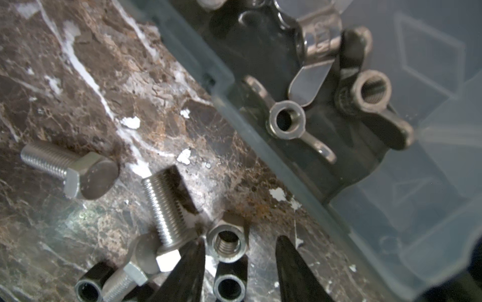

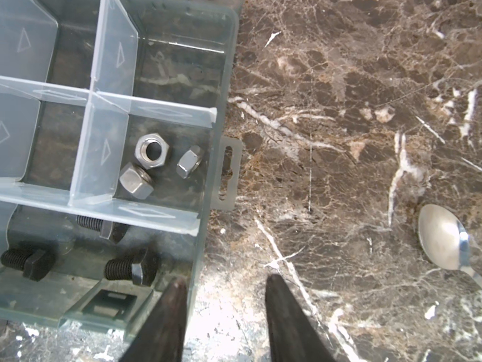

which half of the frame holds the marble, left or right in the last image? right
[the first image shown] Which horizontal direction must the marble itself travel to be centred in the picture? right
